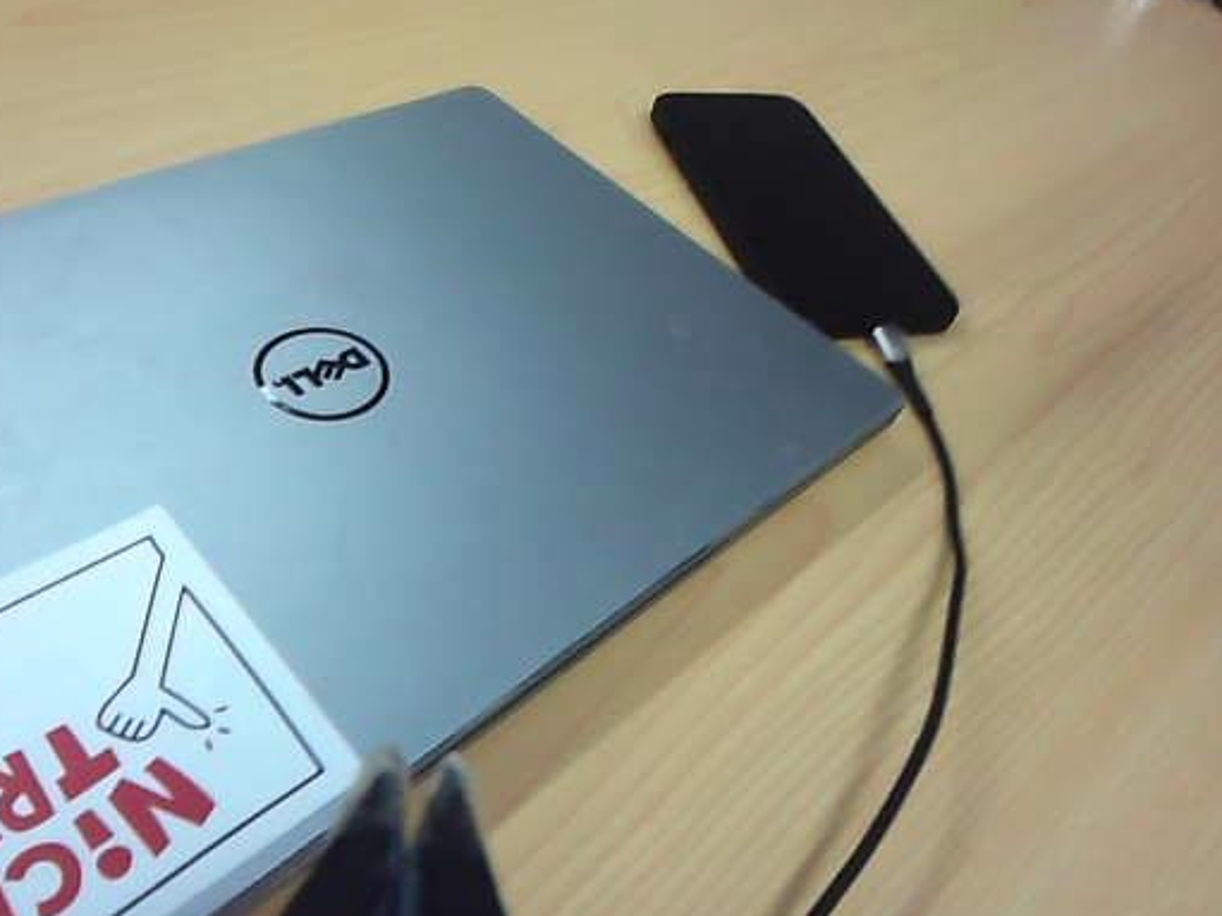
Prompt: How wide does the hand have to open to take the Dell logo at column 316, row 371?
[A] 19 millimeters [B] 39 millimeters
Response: [B]

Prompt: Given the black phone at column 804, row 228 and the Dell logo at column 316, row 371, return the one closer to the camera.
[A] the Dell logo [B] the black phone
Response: [A]

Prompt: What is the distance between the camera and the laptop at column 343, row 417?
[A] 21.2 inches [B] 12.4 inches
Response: [B]

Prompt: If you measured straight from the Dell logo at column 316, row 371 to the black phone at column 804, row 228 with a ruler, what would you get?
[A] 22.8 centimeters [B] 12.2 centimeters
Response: [A]

